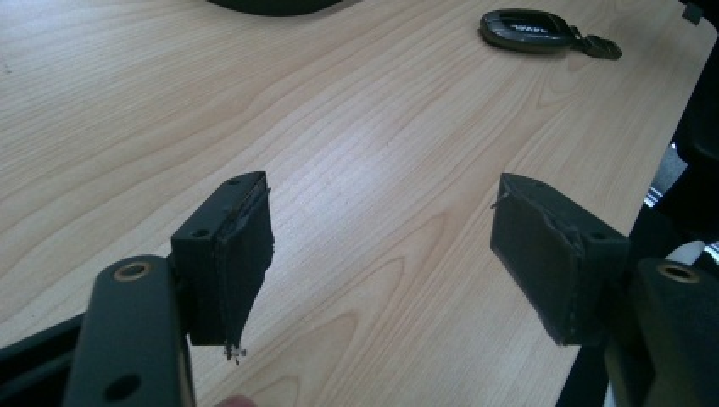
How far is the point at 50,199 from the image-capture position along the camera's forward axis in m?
0.160

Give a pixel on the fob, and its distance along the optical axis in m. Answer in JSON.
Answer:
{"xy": [531, 27], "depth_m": 0.306}

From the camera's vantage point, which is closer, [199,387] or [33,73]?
[199,387]

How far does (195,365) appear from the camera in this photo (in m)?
0.145

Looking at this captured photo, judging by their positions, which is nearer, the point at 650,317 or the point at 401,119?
the point at 650,317

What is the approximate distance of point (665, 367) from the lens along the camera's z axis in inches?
2.13

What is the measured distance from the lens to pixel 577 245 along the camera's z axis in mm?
75

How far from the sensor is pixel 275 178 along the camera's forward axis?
7.64 inches

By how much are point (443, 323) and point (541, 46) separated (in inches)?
9.99

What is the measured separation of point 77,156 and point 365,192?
0.141m

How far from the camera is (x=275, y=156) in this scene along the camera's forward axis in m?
0.201

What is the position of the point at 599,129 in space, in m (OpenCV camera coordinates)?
(0.190, -0.059, 0.289)

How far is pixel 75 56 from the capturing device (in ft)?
0.650

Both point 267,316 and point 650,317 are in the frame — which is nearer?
point 650,317

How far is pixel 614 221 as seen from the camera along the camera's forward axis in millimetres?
245

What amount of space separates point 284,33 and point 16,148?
16.1 cm

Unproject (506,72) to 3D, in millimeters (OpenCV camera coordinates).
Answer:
(117, -105, 293)

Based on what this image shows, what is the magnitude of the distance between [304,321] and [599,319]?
11.9cm
